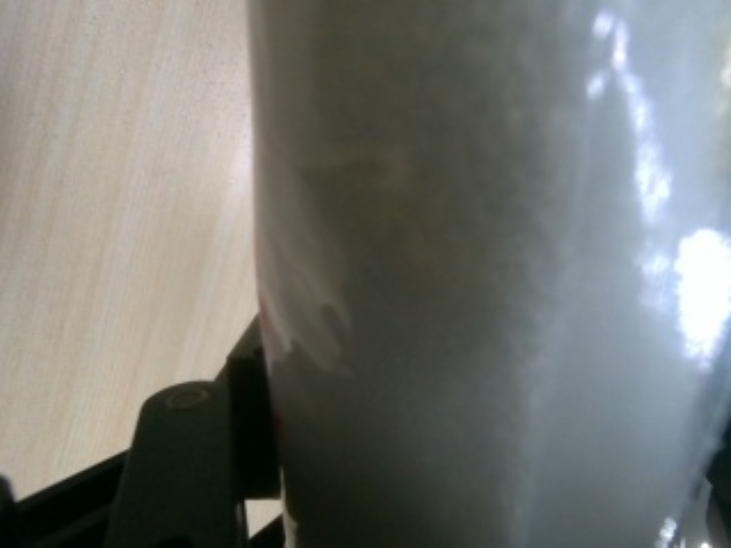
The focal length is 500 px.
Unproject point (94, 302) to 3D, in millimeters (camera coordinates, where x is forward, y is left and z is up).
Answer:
(196, 102, -11)

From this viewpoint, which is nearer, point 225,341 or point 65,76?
point 65,76

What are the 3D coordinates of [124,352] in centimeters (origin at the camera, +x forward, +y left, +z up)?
(21.8, 10.1, -3.3)

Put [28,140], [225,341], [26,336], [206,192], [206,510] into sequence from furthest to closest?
[225,341] > [206,192] > [26,336] > [28,140] > [206,510]

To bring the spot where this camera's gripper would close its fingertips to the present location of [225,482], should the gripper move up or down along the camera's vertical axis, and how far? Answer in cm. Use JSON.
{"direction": "down", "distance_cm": 1.8}

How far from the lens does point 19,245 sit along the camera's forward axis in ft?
0.537

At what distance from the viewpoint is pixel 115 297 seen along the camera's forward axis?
0.204 metres

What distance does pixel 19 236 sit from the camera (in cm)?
16.3

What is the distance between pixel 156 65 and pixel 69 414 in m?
0.138

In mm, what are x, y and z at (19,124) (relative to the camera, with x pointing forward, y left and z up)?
(152, 100, 44)

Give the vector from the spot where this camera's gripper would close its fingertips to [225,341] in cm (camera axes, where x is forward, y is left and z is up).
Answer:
(16.9, 9.5, -3.1)

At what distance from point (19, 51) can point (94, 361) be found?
0.114m

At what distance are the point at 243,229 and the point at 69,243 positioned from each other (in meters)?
0.092

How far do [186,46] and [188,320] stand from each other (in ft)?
0.403

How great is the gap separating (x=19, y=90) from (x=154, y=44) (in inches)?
1.94

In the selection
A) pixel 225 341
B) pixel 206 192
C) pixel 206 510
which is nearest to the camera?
pixel 206 510

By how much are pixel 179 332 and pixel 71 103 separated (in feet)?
0.378

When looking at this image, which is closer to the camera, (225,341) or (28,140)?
(28,140)

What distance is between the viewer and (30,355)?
18.0 cm

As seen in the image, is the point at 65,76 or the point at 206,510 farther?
the point at 65,76

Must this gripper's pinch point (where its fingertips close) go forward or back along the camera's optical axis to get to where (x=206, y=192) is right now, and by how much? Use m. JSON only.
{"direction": "forward", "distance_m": 0.118}

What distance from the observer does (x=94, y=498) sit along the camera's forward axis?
69mm

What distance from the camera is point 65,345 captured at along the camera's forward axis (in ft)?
0.627

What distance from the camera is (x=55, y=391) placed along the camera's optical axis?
19.5cm

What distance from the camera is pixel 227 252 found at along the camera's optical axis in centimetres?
25.6

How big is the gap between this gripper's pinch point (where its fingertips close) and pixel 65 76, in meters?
0.136

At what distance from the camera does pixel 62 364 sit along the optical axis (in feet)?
0.633
